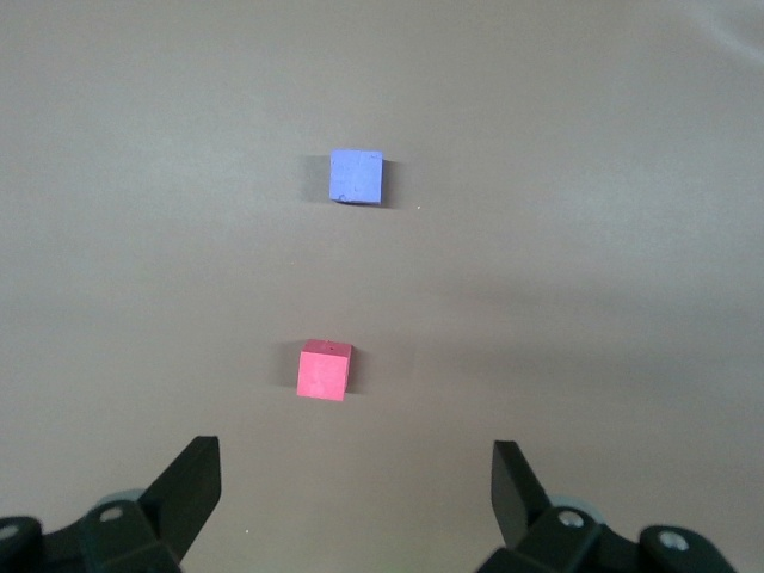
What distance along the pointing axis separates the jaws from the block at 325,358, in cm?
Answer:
41.5 centimetres.
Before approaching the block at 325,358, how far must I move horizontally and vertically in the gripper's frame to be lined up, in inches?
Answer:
2.6 inches to the left; 2.3 inches down.
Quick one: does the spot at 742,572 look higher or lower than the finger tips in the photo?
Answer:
Lower.
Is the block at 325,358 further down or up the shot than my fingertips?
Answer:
Up.
